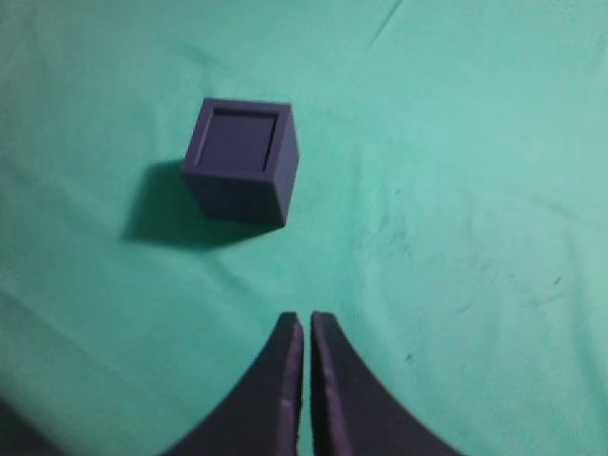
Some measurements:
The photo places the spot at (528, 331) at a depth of 38.3cm.
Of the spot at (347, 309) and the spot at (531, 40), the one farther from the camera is the spot at (531, 40).
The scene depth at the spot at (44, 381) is 39.1cm.
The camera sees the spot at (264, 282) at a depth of 41.5cm.
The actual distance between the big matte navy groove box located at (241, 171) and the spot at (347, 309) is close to 14.8cm.
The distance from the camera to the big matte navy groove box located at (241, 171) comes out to 37.6cm.
